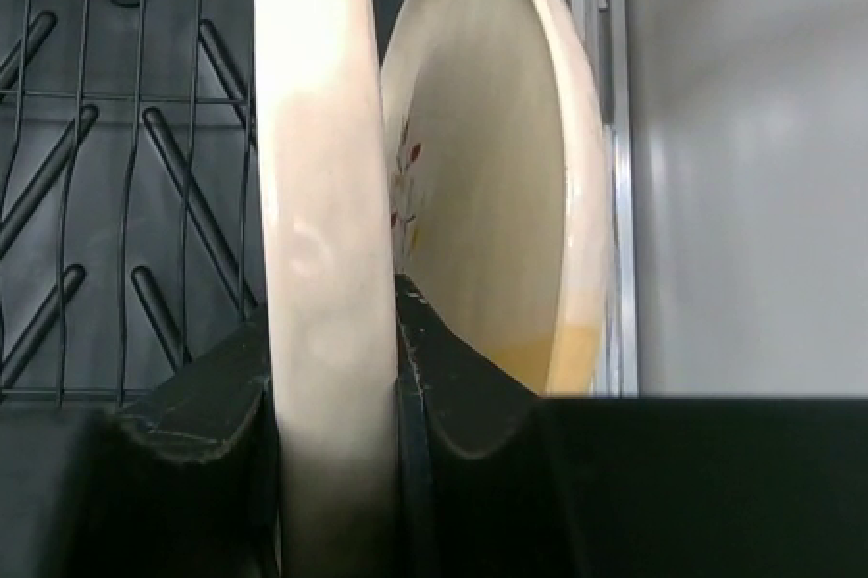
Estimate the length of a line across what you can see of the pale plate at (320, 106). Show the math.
Actual size ≈ 1.4 cm
Edge pixels: (263, 230), (389, 224)
Apparent size = √((389 − 263)² + (230 − 224)²) = 126 px
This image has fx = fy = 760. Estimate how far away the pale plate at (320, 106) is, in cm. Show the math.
Distance from the camera = focal length × actual size / apparent size = 760 × 1.4 / 126 = 8.4 cm
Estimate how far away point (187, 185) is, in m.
0.372
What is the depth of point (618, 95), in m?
0.477
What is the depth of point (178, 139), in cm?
38.0
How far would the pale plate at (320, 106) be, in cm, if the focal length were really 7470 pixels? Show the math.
Distance from the camera = focal length × actual size / apparent size = 7470 × 1.4 / 126 = 83.0 cm
